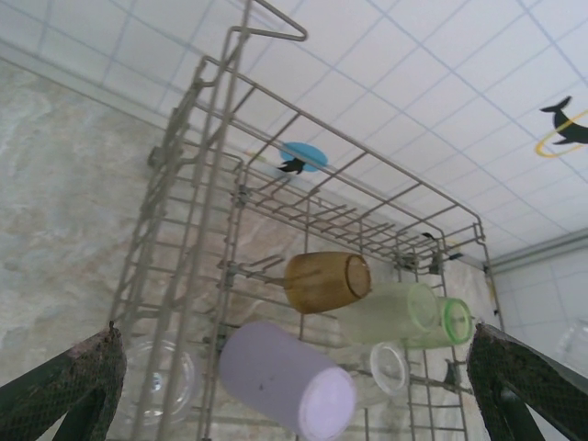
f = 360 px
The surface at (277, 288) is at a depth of 50 centimetres.
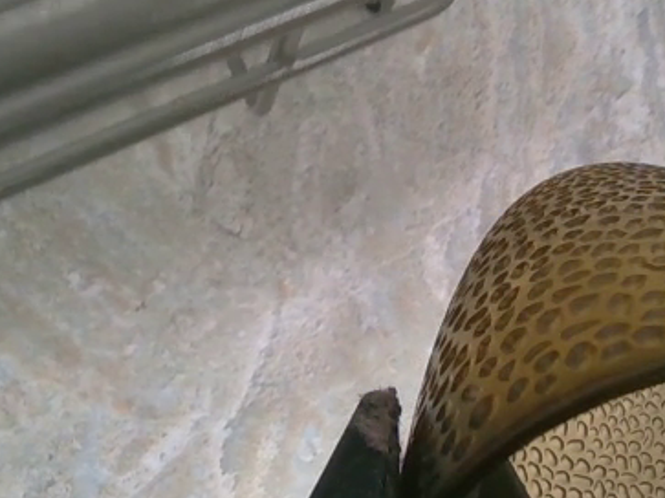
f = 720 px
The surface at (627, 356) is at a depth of 7 centimetres.
